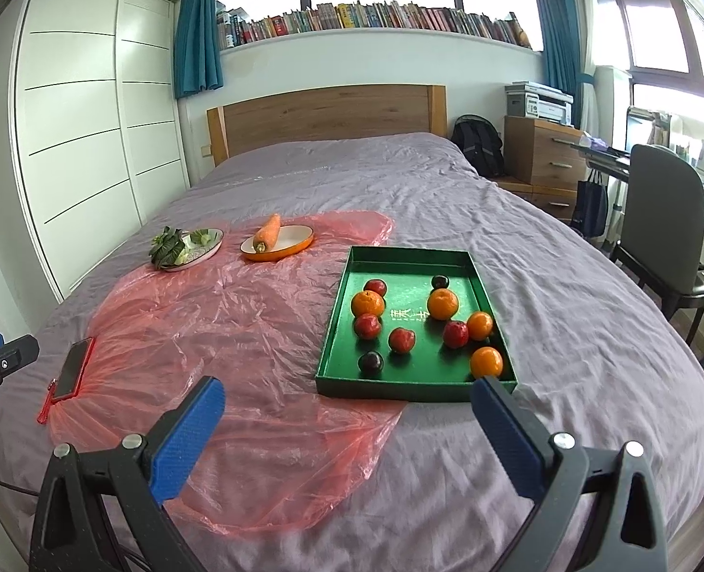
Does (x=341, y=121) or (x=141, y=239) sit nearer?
(x=141, y=239)

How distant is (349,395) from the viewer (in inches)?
11.85

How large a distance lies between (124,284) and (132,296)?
0.209 ft

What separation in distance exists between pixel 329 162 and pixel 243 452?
1.353 m

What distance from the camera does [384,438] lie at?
0.240m

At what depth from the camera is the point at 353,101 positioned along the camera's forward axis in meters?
1.579

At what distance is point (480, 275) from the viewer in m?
0.489

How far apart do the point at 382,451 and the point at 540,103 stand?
2.047 m

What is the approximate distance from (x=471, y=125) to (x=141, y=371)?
201.3 cm

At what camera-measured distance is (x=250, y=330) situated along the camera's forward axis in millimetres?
406

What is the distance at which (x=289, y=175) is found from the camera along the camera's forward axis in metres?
1.276

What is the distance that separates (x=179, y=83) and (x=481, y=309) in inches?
86.57

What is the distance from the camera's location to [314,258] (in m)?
0.572

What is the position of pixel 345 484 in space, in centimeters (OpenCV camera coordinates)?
(-0.5, 16.6, 20.7)

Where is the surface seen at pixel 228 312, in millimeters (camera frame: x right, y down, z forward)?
(-198, 42, 447)

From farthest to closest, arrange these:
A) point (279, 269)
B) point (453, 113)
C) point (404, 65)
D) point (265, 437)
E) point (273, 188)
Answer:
point (453, 113) > point (404, 65) > point (273, 188) > point (279, 269) > point (265, 437)

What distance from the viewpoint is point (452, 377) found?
31.7 centimetres

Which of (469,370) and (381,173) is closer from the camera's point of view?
(469,370)

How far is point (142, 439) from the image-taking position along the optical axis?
6.2 centimetres

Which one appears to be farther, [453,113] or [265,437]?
[453,113]

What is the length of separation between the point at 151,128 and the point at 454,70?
1.948 metres

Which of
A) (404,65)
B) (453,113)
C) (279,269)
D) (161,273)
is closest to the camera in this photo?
(279,269)

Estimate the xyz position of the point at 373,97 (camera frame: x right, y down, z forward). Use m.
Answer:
(0.137, -1.170, 1.563)
